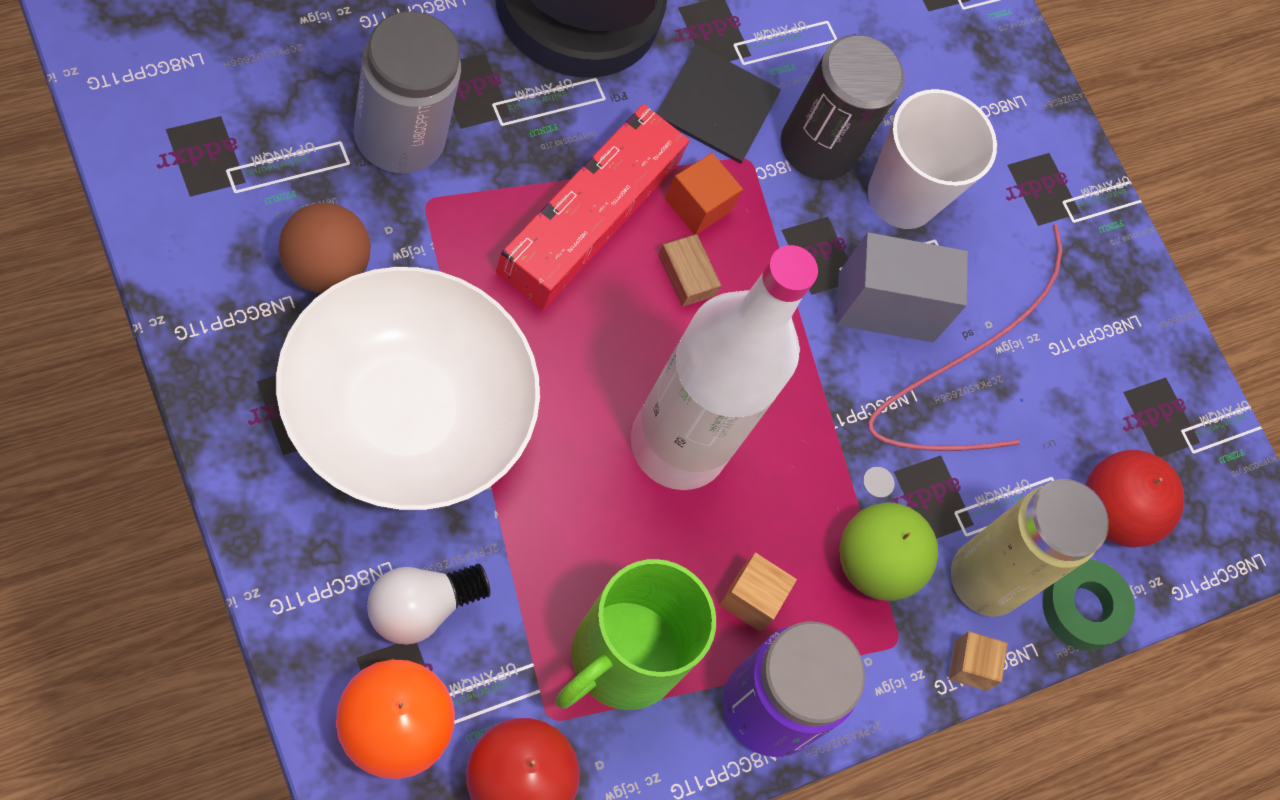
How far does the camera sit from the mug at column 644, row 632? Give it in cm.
~129cm
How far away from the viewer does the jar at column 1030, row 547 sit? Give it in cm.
~123cm
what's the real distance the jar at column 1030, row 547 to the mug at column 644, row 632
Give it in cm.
~28cm
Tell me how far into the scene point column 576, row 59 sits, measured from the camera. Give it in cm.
~143cm
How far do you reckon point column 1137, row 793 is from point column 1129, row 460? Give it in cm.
~112cm
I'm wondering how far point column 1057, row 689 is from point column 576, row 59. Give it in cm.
~130cm
